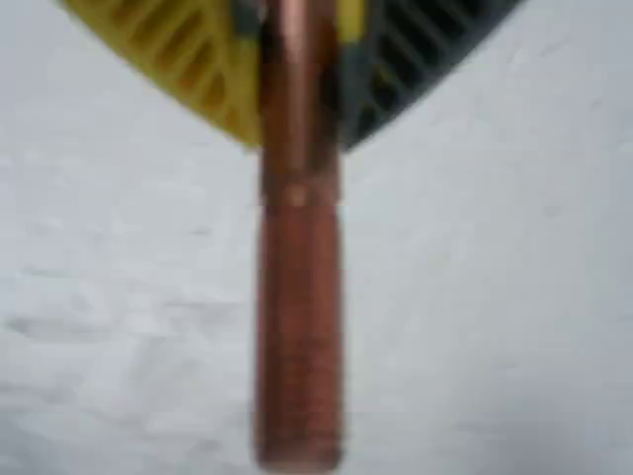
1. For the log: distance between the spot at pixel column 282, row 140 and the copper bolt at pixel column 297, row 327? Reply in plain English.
Straight-line distance, the spot at pixel column 282, row 140 to the copper bolt at pixel column 297, row 327: 0.041 m.
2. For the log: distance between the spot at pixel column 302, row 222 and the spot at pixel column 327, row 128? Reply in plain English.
Straight-line distance, the spot at pixel column 302, row 222 to the spot at pixel column 327, row 128: 0.022 m.
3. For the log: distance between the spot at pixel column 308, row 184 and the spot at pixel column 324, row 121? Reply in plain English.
Straight-line distance, the spot at pixel column 308, row 184 to the spot at pixel column 324, row 121: 0.015 m.
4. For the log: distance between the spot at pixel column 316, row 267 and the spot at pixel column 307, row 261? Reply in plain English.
Straight-line distance, the spot at pixel column 316, row 267 to the spot at pixel column 307, row 261: 0.003 m.
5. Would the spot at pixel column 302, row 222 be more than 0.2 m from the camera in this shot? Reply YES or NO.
NO
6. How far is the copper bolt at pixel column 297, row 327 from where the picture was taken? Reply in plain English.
The depth of the copper bolt at pixel column 297, row 327 is 0.097 m.
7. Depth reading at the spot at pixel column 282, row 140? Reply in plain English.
The spot at pixel column 282, row 140 lies at roughly 0.098 m from the camera.
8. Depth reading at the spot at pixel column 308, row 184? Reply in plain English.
From the viewpoint of this photo, the spot at pixel column 308, row 184 is 0.098 m away.
